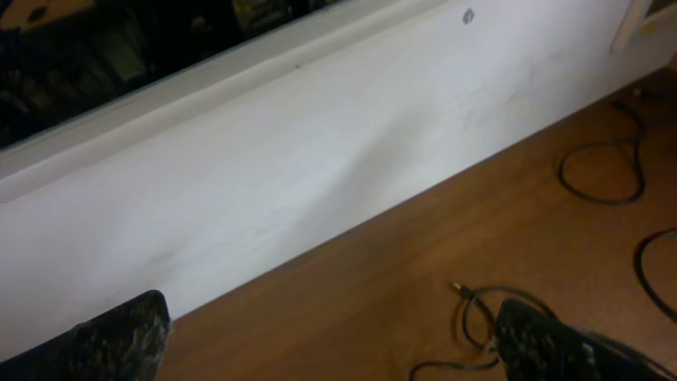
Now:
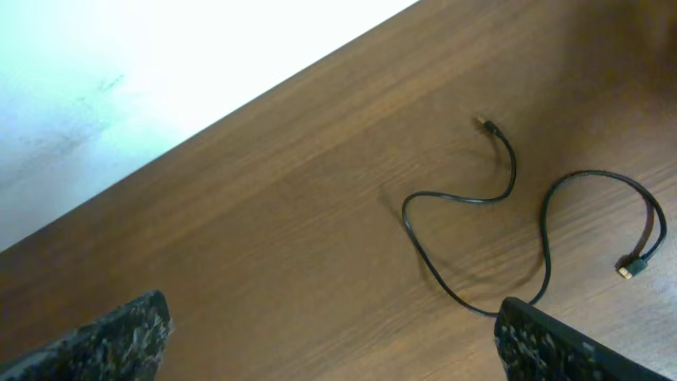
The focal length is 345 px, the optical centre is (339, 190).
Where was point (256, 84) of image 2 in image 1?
[278, 257]
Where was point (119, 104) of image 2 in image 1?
[161, 273]
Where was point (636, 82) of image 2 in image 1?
[604, 273]
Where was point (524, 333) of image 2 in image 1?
on the gripper
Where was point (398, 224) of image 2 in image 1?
out of view
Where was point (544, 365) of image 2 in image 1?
on the gripper
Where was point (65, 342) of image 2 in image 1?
on the gripper
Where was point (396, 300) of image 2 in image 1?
out of view
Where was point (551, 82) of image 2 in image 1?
[532, 269]
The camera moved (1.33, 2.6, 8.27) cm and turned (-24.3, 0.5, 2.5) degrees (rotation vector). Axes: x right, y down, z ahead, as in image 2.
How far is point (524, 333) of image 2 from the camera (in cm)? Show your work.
Same point in image 1: it moves with the camera, so can't triangulate
Depth ≈ 8.4 cm
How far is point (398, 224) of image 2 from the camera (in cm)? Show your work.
Same point in image 1: out of view, so can't triangulate
Depth ≈ 48.1 cm
